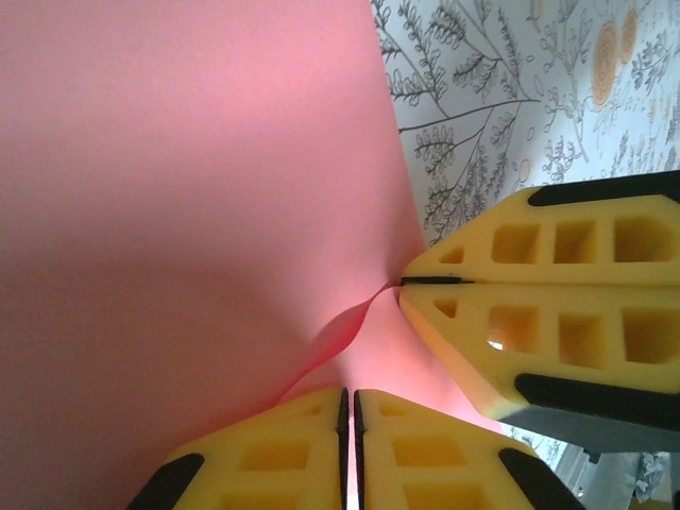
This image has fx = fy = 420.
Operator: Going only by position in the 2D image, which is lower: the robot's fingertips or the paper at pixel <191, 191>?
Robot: The robot's fingertips
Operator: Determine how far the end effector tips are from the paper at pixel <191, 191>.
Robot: Roughly 0.059 metres
